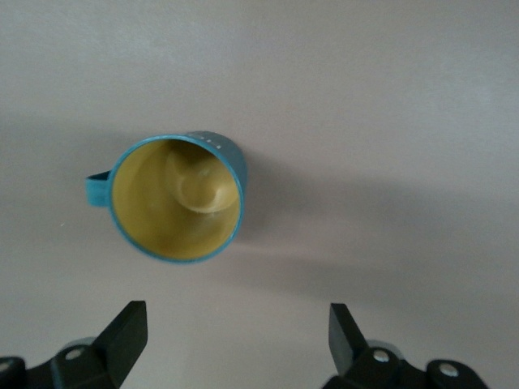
Break down the path from the hand to the handle at (96, 184) into its three gripper-frame parts. I need it in cm.
left: 10 centimetres, then up: 6 centimetres, then forward: 5 centimetres
Say whether the arm needs to shift left or right to align with the cup at (172, 194).
left
Along the gripper frame's vertical axis, how far is the cup at (172, 194) from where the gripper points, in cm?
up: 5 centimetres
camera to the cup at (172, 194) distance pls
I need it in cm.
28 centimetres
